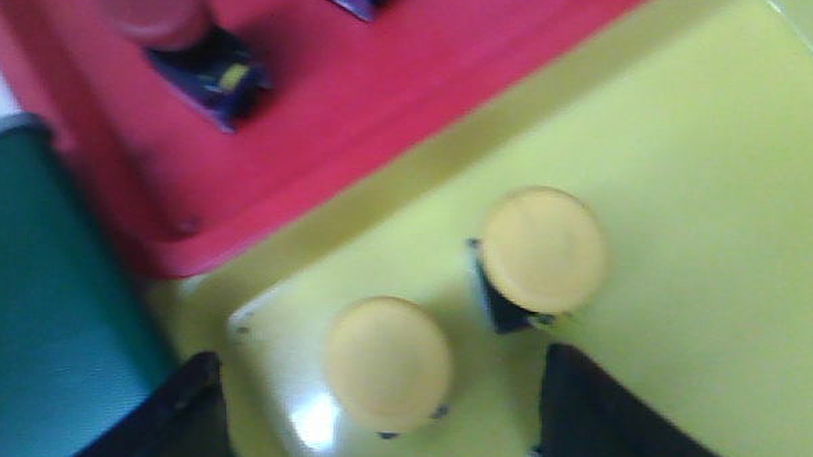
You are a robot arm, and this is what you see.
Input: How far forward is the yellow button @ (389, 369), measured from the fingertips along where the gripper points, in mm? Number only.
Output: 67
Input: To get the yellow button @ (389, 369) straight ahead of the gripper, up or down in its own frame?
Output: down
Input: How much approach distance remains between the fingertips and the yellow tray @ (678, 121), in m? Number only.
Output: 0.188
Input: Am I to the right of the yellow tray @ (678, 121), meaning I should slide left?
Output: no
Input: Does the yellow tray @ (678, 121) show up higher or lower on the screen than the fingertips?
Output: higher
